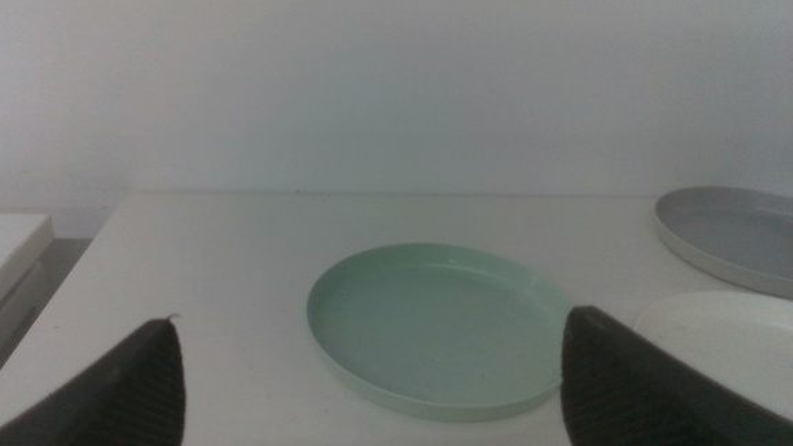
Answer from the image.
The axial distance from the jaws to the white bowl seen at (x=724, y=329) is 28.2 cm.
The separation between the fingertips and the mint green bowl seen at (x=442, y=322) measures 33.5 cm.
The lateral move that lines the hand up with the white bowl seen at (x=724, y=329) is 26.1 cm to the right.
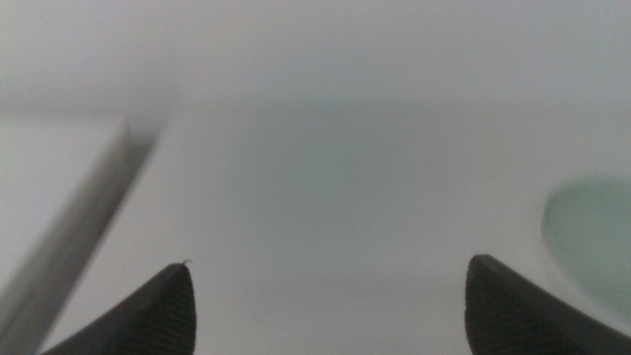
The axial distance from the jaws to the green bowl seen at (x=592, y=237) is 26.2 cm.
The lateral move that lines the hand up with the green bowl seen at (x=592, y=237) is 24.8 cm to the right.
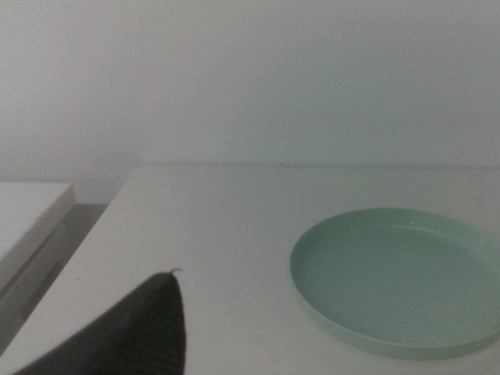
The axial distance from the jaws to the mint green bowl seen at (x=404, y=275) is 28.2 cm.
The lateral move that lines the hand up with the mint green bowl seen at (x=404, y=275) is 6.1 cm to the right.
